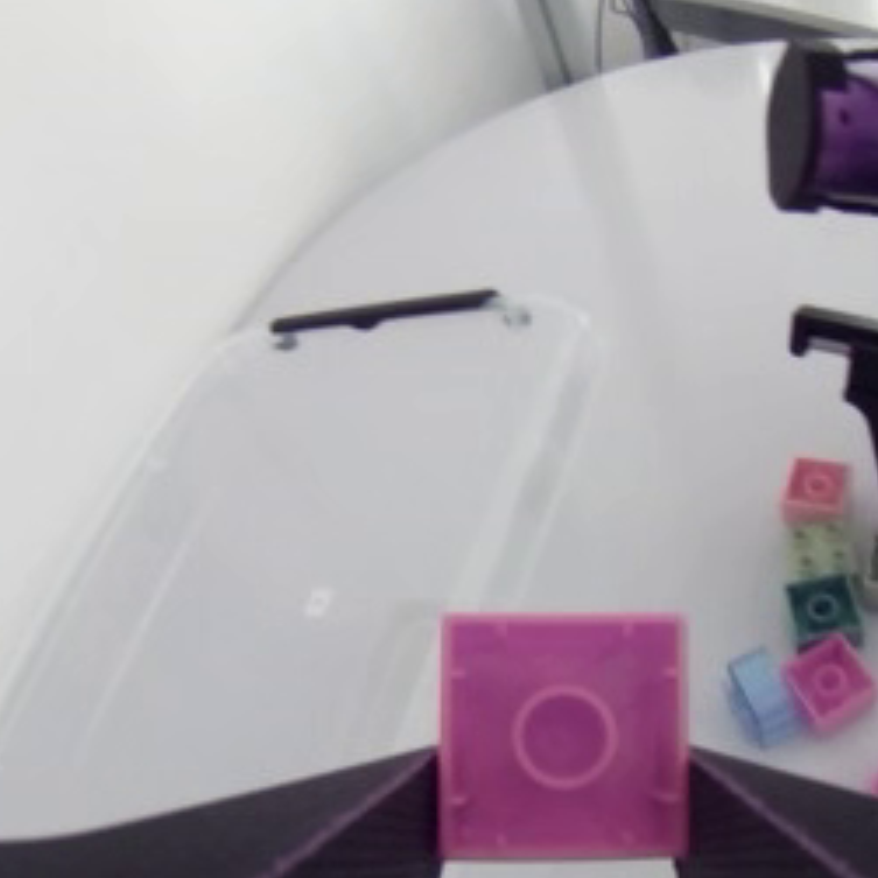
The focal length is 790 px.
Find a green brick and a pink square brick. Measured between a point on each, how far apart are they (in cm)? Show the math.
Green brick: pixel (820, 599), depth: about 34.5 cm
Pink square brick: pixel (564, 683), depth: about 9.7 cm
Gap across the image: about 11.8 cm
Depth gap = 34.5 - 9.7 = 24.8 cm
Total distance = sqrt(gap across the image^2 + depth gap^2) = sqrt(11.8^2 + 24.8^2) = 27.5 cm
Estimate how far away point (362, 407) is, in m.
0.33
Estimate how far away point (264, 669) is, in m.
0.35
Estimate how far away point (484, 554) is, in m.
0.21
